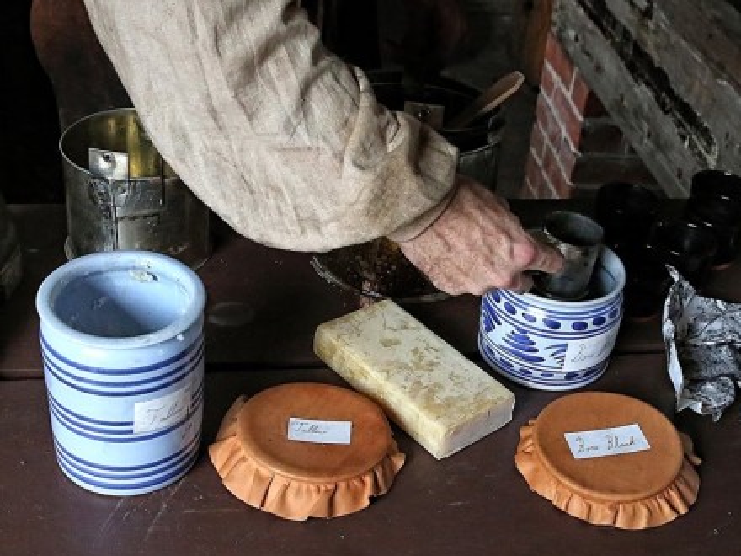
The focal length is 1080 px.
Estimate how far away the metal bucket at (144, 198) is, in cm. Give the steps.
Opposite edges: (132, 107), (132, 250)
Physical size ≈ 12.8 cm
Apparent size = 250 - 107 = 143 px
Depth = focal length × physical size / apparent size = 1080 × 12.8 / 143 = 96.7 cm
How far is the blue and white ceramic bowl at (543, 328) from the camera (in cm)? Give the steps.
Opposite edges: (479, 319), (622, 319)
Physical size ≈ 12.3 cm
Apparent size = 622 - 479 = 143 px
Depth = focal length × physical size / apparent size = 1080 × 12.3 / 143 = 92.9 cm
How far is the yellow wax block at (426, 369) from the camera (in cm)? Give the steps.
Opposite edges: (343, 315), (485, 437)
Physical size ≈ 15.5 cm
Apparent size = √((485 - 343)² + (437 - 315)²) = 187 px
Depth = focal length × physical size / apparent size = 1080 × 15.5 / 187 = 89.5 cm
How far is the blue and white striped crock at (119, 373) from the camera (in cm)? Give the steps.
Opposite edges: (119, 252), (119, 496)
Physical size ≈ 17.1 cm
Apparent size = 496 - 252 = 244 px
Depth = focal length × physical size / apparent size = 1080 × 17.1 / 244 = 75.7 cm
